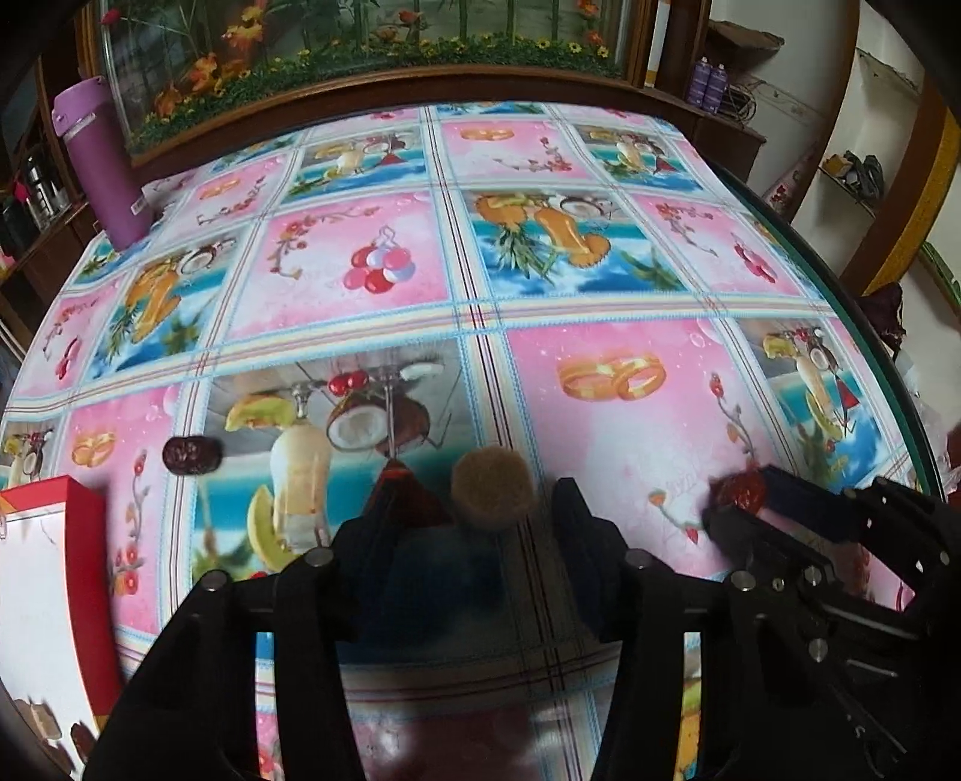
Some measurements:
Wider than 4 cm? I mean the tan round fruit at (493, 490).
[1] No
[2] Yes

[1] No

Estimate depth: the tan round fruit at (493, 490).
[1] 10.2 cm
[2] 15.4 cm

[1] 10.2 cm

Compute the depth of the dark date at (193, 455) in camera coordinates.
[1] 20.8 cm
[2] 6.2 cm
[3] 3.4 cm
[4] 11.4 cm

[4] 11.4 cm

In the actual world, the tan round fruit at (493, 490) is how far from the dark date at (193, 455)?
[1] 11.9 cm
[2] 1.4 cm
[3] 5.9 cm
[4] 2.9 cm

[1] 11.9 cm

